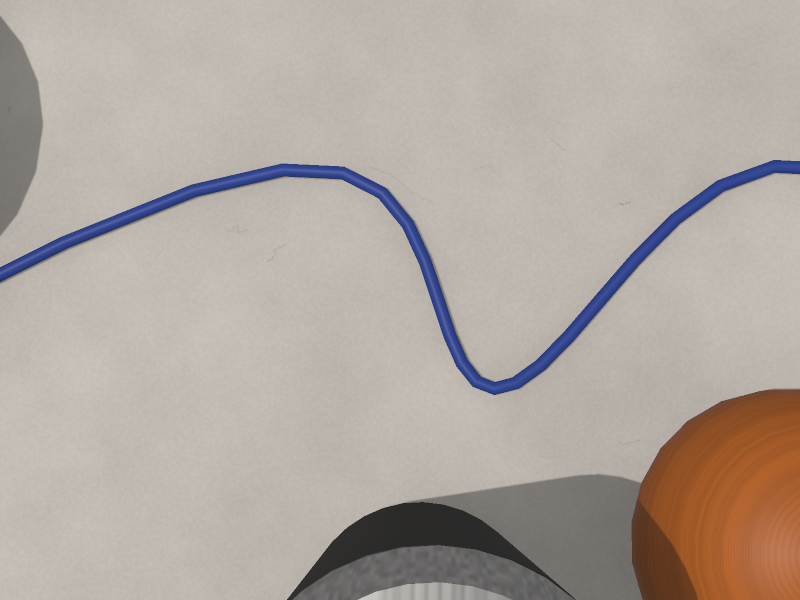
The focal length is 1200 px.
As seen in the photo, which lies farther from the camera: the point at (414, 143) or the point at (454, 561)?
the point at (414, 143)

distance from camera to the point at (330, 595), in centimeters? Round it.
15 centimeters

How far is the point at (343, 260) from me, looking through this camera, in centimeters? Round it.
28 centimeters

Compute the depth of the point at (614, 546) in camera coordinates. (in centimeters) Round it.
28 centimeters

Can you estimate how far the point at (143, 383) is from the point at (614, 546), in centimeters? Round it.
12 centimeters

